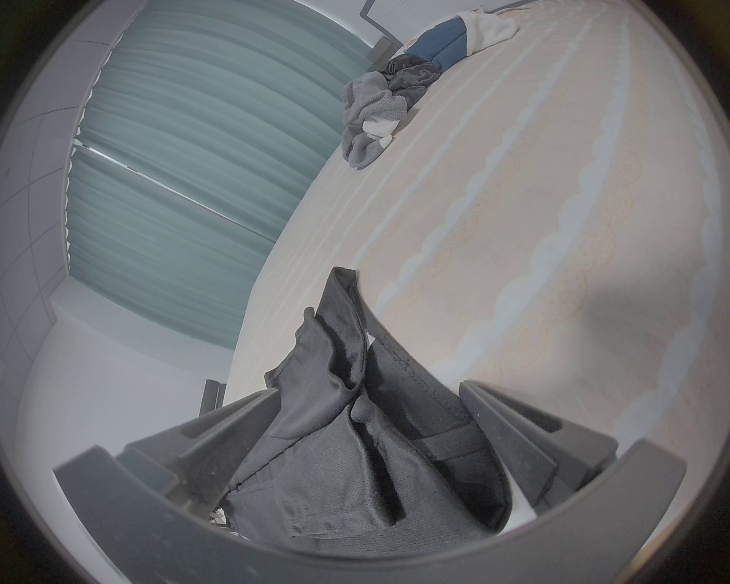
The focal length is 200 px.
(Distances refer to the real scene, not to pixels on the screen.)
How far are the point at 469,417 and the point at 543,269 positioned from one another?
0.080m

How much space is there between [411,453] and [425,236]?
14.4 centimetres

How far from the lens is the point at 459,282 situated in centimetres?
11.1

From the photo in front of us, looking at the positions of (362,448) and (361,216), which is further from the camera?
(361,216)

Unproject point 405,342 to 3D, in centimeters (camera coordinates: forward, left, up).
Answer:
(12.7, -2.7, -3.3)

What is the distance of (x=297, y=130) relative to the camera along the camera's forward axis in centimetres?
111.3

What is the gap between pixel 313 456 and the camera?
4.91 inches

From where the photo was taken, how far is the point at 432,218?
0.150 m

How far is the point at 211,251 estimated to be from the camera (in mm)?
1438

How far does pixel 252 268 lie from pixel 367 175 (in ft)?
5.566

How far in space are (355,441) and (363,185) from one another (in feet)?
1.118

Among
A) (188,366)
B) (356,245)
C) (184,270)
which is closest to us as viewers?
(356,245)

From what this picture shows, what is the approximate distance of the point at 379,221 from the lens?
21.6cm

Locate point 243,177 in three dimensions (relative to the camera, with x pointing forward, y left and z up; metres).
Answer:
(1.194, 0.903, 0.854)

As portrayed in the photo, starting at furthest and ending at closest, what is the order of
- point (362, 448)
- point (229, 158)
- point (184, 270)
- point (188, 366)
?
point (188, 366) > point (184, 270) > point (229, 158) > point (362, 448)

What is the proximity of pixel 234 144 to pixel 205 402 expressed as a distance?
2400mm

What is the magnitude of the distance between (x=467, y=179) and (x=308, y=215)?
588 millimetres

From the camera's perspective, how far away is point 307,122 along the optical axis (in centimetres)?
109.4

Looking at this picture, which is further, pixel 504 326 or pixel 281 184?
pixel 281 184

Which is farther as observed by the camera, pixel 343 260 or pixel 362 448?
pixel 343 260

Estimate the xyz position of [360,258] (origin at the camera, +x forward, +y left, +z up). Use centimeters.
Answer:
(21.7, 0.4, 3.8)

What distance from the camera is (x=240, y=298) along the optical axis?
180.4cm

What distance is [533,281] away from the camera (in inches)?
3.03
